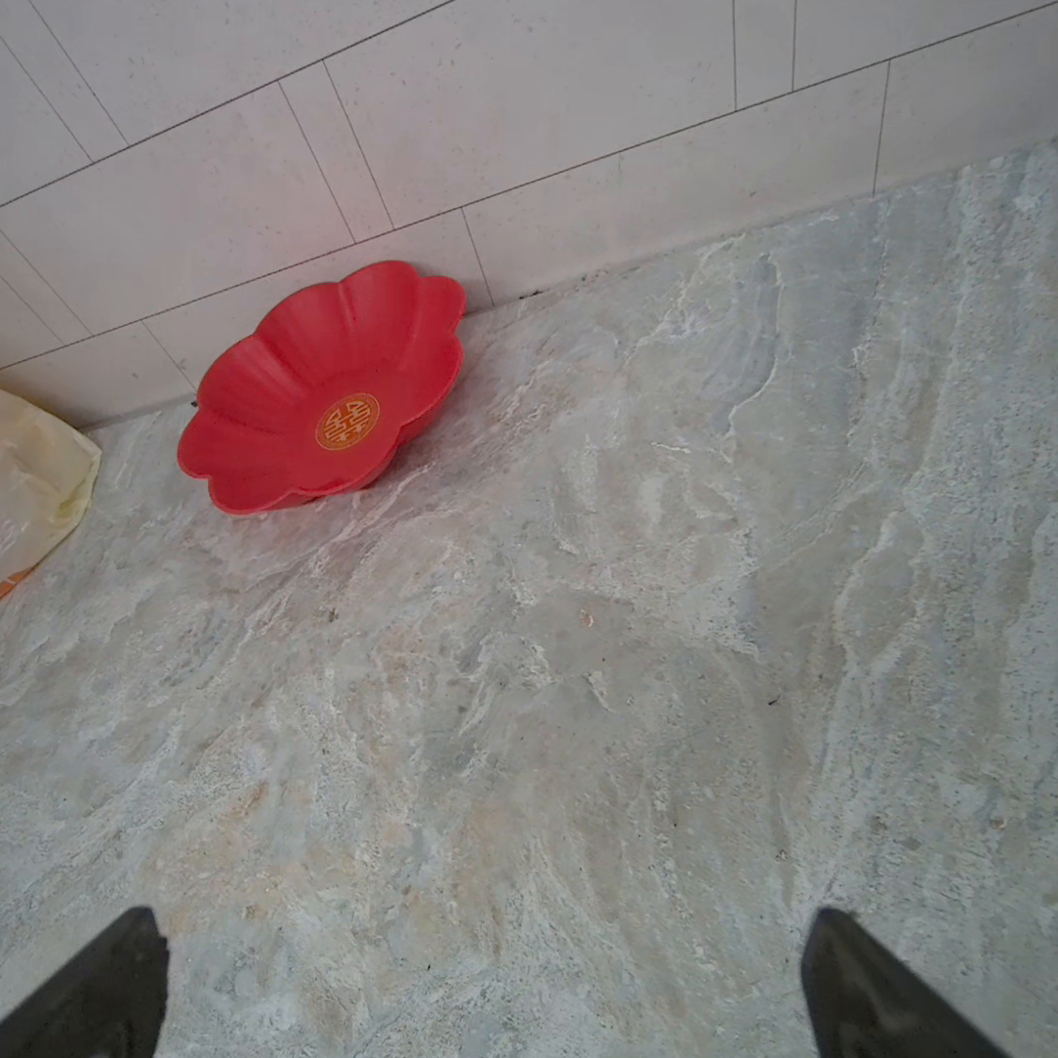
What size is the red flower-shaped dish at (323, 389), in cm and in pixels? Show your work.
Actual size: about 24.5 cm
Opposite edges: (211, 500), (446, 278)
Size in pixels = sqrt((446 - 211)^2 + (500 - 278)^2) = 323 px
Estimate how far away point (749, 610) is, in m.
0.355
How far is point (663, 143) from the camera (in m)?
0.493
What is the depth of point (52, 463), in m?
0.666
